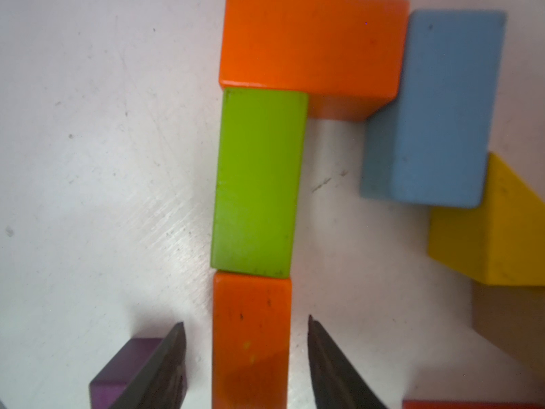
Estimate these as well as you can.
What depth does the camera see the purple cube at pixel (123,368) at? About 9.6cm
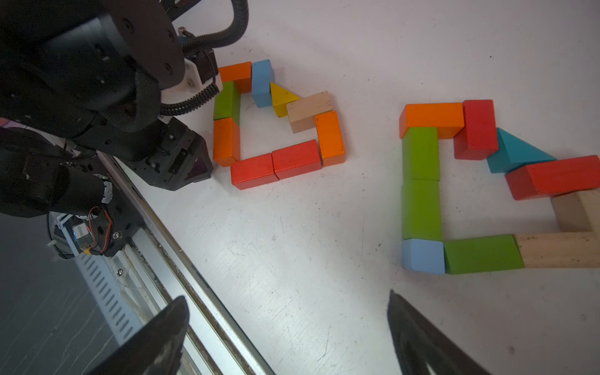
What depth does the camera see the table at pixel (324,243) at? About 26.8cm
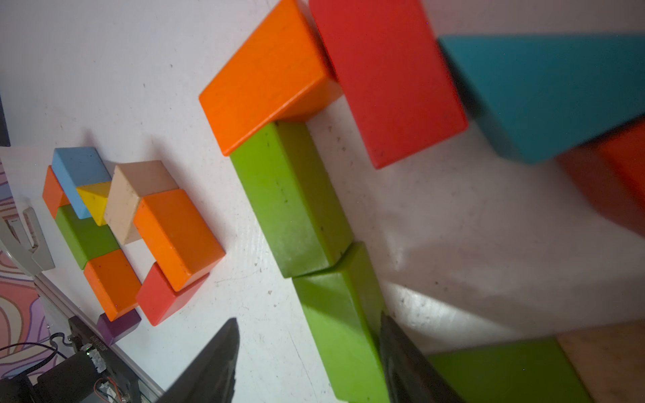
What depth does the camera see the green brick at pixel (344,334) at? About 10.2cm
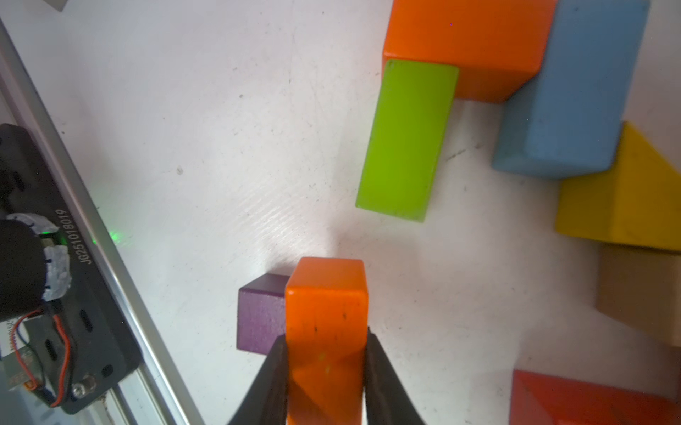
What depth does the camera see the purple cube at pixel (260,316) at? About 11.8cm
